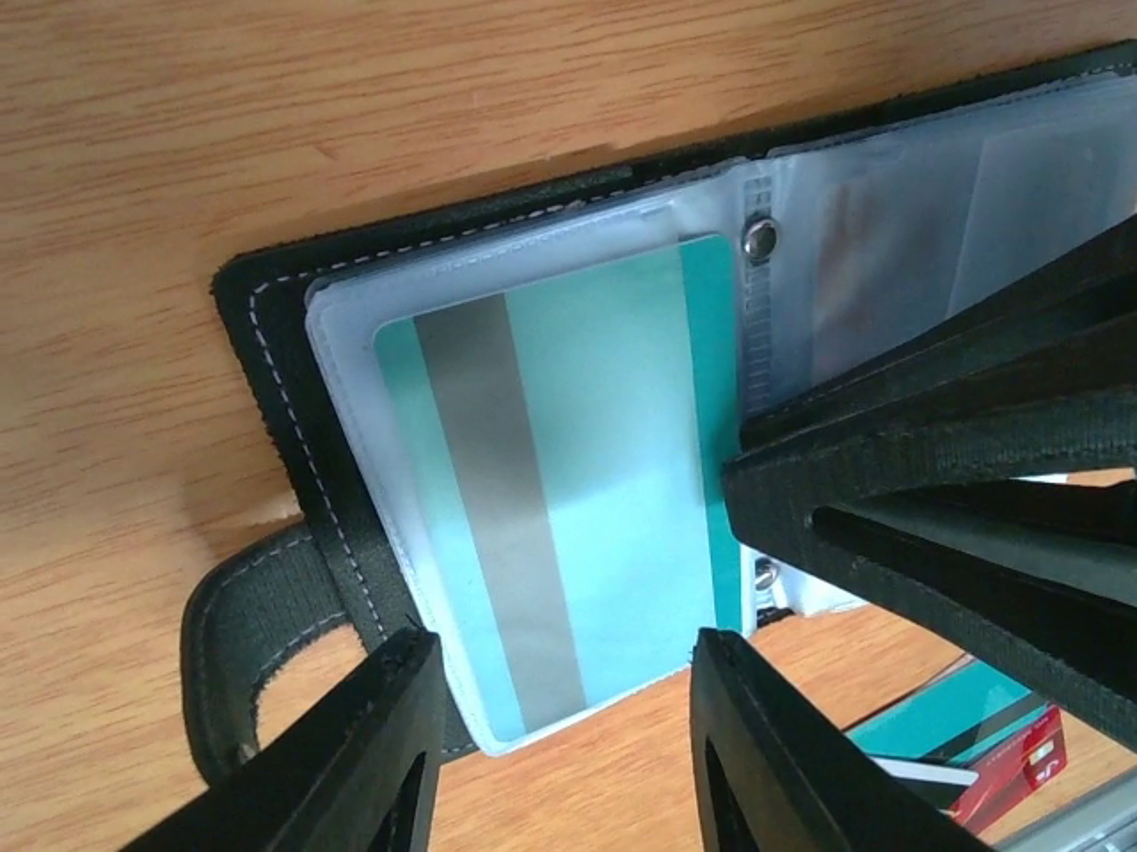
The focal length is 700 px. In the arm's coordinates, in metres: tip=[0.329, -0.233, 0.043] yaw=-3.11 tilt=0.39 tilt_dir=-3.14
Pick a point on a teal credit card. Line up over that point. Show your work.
Teal credit card: at (565, 403)
Spot straight below the gripper: (516, 569)
Error right in the picture ≈ 0.009 m
Error up in the picture ≈ 0.028 m
Picture right, in the arm's axes = (cos(yaw), sin(yaw)) = (cos(-3.11), sin(-3.11)) = (-1.000, -0.032)
Picture up, in the arm's axes = (-sin(yaw), cos(yaw)) = (0.032, -1.000)
Move = error right × picture right + error up × picture up = 0.009 × (-1.000, -0.032) + 0.028 × (0.032, -1.000) = (-0.008, -0.028) m
New position = tip + move = (0.329, -0.233) + (-0.008, -0.028) = (0.321, -0.261) m
Length of the move = √((-0.008)² + (-0.028)²) = 0.029 m
Lined up before moving (within 0.02 m)? 0.029 ≥ 0.02, so no
